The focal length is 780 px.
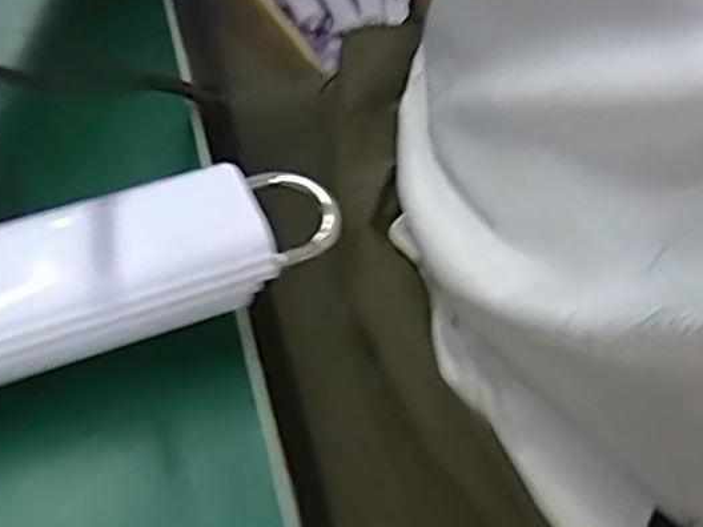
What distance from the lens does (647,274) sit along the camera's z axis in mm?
279

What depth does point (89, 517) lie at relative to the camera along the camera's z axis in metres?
0.21

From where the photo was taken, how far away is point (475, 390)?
0.38 meters

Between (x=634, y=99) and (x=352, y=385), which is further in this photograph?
(x=352, y=385)

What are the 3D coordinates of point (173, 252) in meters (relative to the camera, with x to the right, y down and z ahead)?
(-0.044, -0.003, 0.190)

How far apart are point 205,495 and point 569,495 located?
0.653ft

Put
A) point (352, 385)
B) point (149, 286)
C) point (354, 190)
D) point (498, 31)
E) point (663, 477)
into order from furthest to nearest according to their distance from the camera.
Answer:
point (354, 190) → point (352, 385) → point (498, 31) → point (663, 477) → point (149, 286)

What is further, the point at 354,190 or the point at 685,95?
the point at 354,190

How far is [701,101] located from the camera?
0.863ft

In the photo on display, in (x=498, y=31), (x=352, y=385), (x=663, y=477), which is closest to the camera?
(x=663, y=477)

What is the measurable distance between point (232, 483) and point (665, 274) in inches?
6.16

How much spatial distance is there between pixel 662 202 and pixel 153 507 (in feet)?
0.63

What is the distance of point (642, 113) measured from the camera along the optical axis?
0.933 ft

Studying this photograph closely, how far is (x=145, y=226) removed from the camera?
0.19 m

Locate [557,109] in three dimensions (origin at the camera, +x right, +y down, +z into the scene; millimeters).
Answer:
(78, -59, 321)

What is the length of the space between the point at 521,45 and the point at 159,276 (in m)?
0.20

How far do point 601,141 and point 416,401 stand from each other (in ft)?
0.48

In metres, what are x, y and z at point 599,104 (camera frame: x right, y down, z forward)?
(0.088, -0.057, 0.300)

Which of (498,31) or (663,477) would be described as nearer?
(663,477)

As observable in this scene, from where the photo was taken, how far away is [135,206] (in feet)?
0.65

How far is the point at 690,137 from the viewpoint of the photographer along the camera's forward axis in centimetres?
26.9

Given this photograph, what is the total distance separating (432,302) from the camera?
395mm
